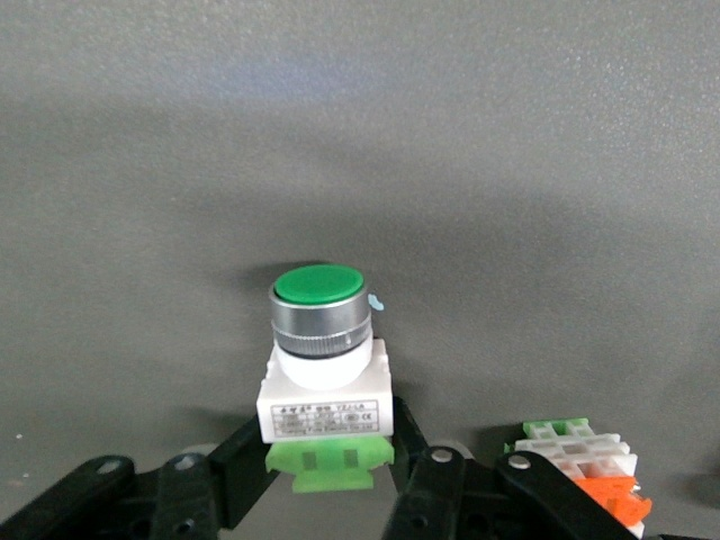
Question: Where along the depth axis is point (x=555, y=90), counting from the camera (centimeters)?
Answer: 12.0 cm

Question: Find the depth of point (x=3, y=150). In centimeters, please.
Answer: 11.9 cm

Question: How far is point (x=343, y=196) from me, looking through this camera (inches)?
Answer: 5.0 in

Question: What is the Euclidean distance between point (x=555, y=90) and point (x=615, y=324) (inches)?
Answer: 3.1 in

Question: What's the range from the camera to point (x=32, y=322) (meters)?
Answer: 0.137 m

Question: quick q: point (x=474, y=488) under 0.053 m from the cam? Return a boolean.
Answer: False

